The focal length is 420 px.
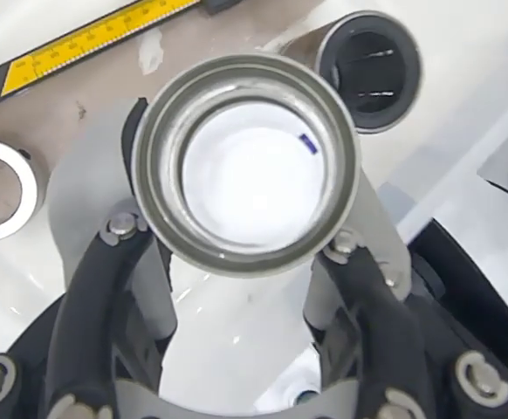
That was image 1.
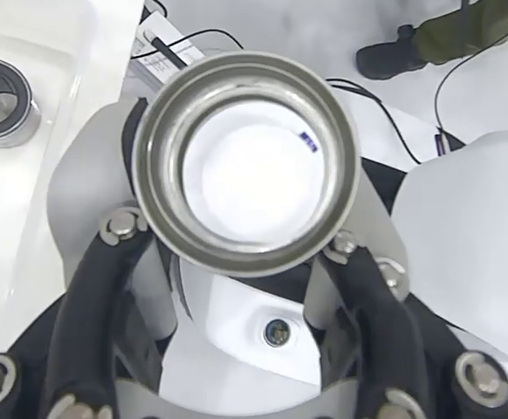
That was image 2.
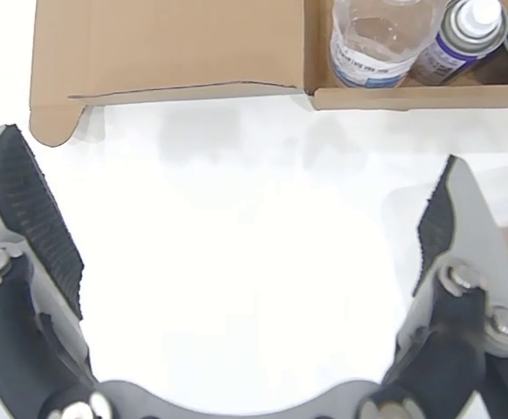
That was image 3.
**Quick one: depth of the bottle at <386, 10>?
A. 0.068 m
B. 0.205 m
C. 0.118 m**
B. 0.205 m

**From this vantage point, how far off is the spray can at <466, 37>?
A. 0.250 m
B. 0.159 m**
A. 0.250 m

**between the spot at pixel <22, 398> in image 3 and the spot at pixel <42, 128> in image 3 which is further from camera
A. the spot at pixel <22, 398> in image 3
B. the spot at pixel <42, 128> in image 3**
B. the spot at pixel <42, 128> in image 3

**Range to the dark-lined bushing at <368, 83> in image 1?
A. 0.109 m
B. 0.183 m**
B. 0.183 m

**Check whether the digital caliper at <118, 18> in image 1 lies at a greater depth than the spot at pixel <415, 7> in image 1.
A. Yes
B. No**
B. No

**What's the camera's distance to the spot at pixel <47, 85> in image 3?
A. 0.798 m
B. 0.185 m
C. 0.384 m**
C. 0.384 m

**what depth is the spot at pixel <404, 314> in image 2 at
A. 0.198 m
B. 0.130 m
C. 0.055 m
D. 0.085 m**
D. 0.085 m

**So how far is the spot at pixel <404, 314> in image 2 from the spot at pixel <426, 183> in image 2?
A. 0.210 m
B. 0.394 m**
B. 0.394 m

